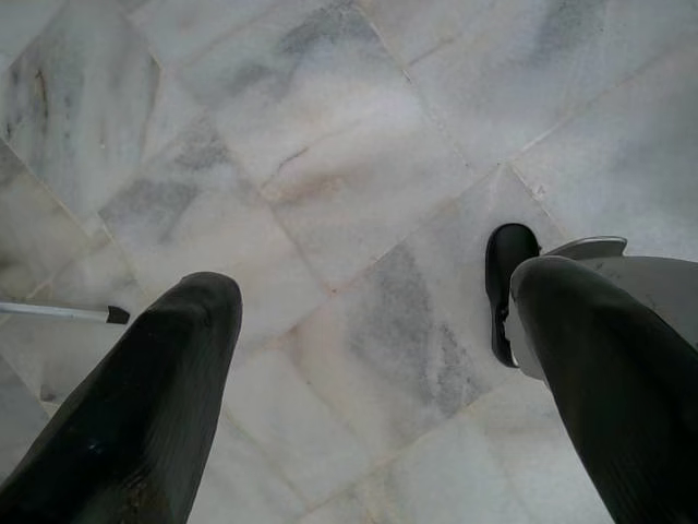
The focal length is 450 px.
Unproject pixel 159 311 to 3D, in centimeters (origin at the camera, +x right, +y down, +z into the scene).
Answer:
(-3.3, 0.8, 7.5)

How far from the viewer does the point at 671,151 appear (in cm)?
55.6

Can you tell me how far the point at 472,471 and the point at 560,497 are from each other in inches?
4.69

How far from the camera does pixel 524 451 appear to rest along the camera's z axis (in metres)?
0.615

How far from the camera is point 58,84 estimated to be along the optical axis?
0.738 m

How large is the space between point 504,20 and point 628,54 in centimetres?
16.1

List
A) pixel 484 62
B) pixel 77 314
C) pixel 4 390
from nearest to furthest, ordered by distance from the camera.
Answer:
1. pixel 484 62
2. pixel 77 314
3. pixel 4 390

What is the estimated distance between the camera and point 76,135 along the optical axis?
29.01 inches

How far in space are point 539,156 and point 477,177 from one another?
8.4 cm

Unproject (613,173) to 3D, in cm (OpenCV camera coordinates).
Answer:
(33.6, -11.5, 57.2)

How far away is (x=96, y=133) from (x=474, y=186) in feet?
2.009

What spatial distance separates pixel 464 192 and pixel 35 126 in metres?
0.725

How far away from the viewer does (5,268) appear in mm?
796

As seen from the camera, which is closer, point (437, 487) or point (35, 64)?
point (437, 487)

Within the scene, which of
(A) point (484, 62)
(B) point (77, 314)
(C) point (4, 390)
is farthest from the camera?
(C) point (4, 390)

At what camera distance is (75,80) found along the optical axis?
73.0cm

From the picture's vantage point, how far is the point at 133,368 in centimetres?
6.2

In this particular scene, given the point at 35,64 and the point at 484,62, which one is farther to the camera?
the point at 35,64

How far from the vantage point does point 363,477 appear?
668 millimetres

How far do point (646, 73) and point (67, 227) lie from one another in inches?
35.43

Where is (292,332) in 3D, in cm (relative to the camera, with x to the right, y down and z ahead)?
(-9.3, 10.8, 67.7)

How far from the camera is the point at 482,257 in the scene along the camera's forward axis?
0.612 meters

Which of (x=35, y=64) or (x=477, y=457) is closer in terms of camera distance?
(x=477, y=457)
